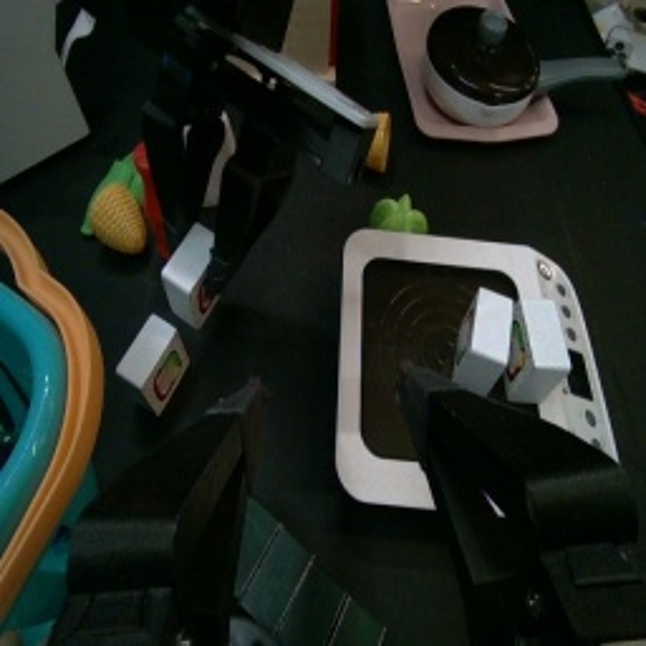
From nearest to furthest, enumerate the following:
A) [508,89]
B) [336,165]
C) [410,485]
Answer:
[336,165]
[410,485]
[508,89]

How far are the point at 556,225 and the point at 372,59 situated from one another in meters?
0.237

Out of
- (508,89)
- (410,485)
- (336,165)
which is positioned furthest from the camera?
(508,89)

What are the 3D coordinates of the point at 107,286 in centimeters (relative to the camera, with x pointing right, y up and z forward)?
(-17.7, 2.4, 32.1)

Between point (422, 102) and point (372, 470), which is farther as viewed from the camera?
point (422, 102)

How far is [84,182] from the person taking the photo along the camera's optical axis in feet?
1.190

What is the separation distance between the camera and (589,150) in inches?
15.81

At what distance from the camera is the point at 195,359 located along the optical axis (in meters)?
0.298

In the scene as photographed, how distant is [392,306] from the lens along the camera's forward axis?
292 mm

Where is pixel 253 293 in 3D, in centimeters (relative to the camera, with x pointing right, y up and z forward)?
(-5.7, 2.0, 32.2)

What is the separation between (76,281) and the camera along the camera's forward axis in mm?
322

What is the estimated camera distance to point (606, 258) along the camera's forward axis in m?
0.349

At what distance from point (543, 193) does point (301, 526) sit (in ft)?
1.051

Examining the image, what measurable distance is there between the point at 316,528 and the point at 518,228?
0.267 meters

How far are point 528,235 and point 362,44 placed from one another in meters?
0.250

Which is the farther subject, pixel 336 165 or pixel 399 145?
pixel 399 145

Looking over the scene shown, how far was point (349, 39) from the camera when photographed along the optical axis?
45.4 centimetres

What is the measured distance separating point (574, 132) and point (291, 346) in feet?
1.138

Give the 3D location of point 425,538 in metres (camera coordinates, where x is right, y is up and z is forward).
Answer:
(0.066, -0.104, 0.256)

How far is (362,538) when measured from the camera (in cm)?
25.5

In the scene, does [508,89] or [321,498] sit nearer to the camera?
[321,498]

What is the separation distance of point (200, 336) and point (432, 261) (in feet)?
0.605

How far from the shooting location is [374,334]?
0.926ft
